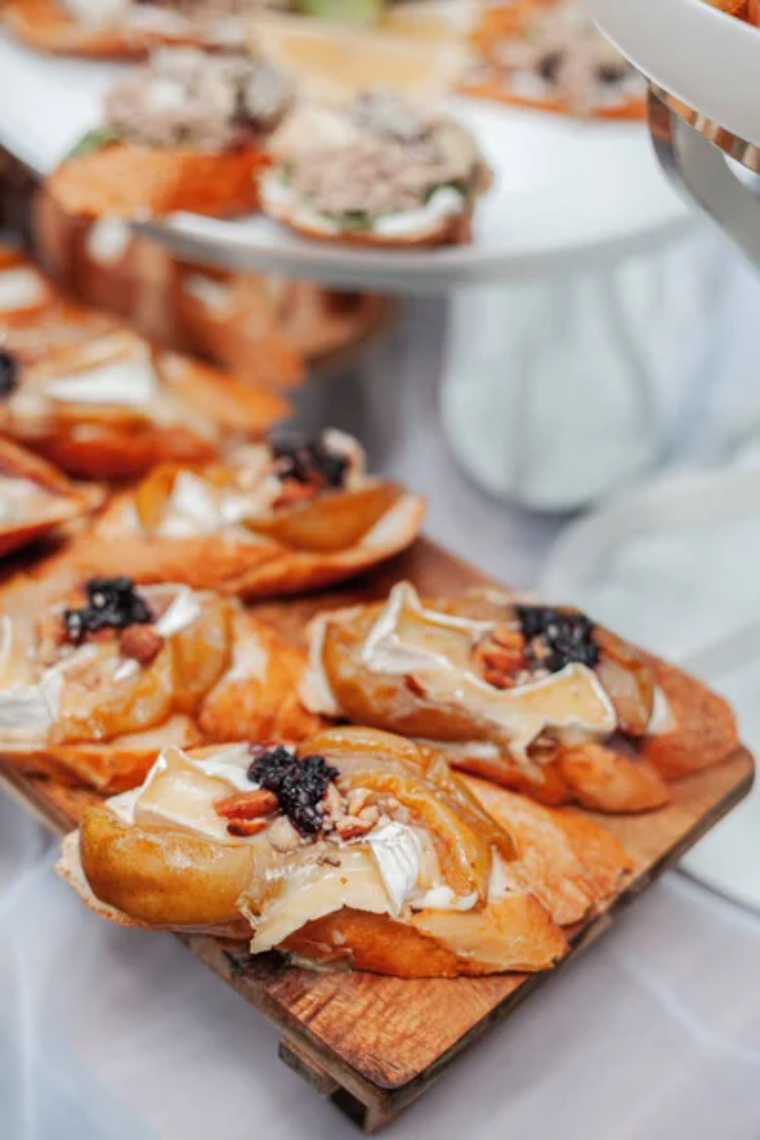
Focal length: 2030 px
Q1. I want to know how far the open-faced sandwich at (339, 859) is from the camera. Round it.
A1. 41 cm, roughly.

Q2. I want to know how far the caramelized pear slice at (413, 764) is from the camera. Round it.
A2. 44 cm, roughly.

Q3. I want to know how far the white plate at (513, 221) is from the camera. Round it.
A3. 58 cm, roughly.

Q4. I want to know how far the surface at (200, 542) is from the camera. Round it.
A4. 51 cm, roughly.

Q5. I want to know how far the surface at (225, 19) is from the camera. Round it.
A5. 71 cm, roughly.

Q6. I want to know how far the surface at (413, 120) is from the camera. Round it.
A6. 59 cm, roughly.

